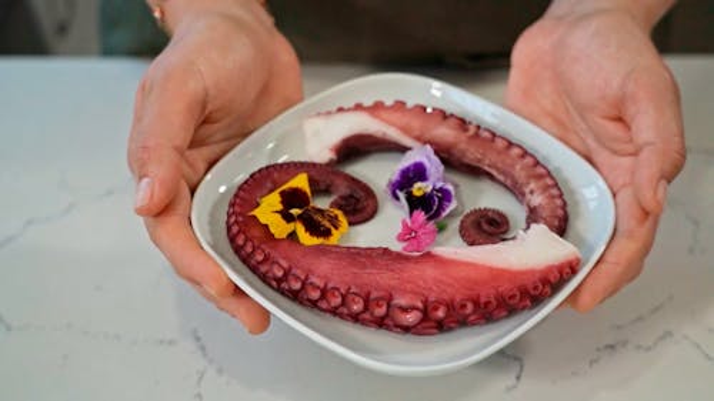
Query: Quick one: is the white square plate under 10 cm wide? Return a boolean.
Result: false
